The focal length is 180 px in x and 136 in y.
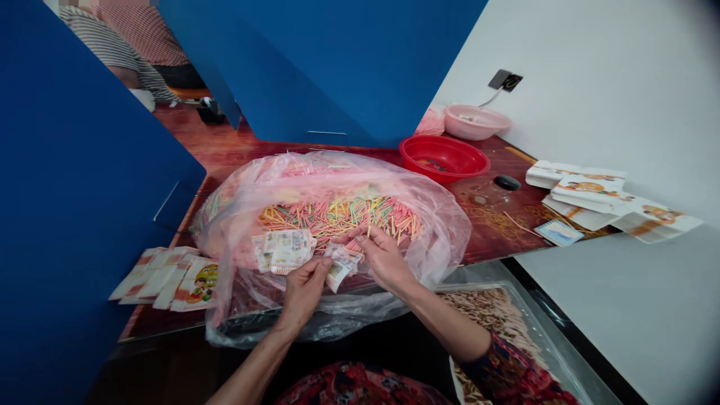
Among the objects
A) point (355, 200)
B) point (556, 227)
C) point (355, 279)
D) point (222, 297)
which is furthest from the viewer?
point (556, 227)

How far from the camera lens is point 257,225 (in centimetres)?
38.7

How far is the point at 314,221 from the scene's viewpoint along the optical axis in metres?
0.451

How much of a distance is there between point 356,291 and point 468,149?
71.8cm

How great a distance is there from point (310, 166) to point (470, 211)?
0.520m

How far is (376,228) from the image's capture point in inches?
11.38

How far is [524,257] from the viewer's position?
104.3 cm

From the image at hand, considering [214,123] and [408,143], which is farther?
[214,123]

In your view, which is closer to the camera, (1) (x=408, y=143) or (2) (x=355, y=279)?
(2) (x=355, y=279)

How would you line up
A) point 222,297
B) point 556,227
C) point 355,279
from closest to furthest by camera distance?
point 222,297 < point 355,279 < point 556,227

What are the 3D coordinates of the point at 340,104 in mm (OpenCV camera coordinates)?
(-43, -409, 553)

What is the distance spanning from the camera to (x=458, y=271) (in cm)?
106.3

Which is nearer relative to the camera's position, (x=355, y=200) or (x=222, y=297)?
(x=222, y=297)

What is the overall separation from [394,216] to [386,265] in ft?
0.827

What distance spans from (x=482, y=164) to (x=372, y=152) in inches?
16.03

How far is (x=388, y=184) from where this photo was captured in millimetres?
465

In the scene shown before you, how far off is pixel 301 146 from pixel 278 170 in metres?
0.331

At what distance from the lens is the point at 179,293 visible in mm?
280

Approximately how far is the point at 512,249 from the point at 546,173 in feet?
1.478

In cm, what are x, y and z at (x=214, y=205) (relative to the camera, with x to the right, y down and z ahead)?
(-30.3, 1.1, 37.9)

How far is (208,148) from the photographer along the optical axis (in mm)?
643

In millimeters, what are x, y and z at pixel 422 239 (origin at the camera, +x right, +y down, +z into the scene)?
(175, 127, 451)

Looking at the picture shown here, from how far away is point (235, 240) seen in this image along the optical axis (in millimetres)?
322
